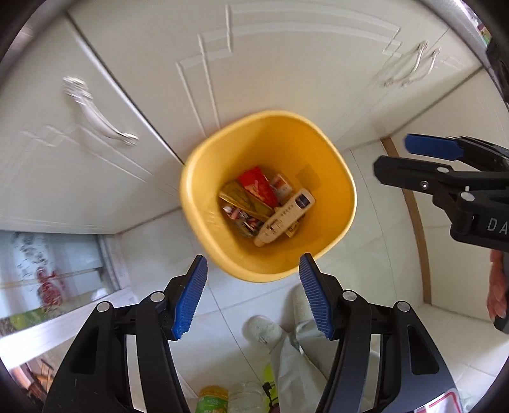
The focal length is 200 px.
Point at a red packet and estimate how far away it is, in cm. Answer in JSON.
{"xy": [258, 187], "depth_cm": 42.8}
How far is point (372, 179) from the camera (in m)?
0.764
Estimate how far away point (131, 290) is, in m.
0.663
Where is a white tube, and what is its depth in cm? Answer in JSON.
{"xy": [285, 218], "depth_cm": 40.6}
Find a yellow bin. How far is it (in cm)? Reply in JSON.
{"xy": [340, 203], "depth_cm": 27.3}
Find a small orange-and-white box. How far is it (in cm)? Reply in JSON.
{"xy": [282, 187], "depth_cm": 44.1}
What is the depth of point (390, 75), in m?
0.213
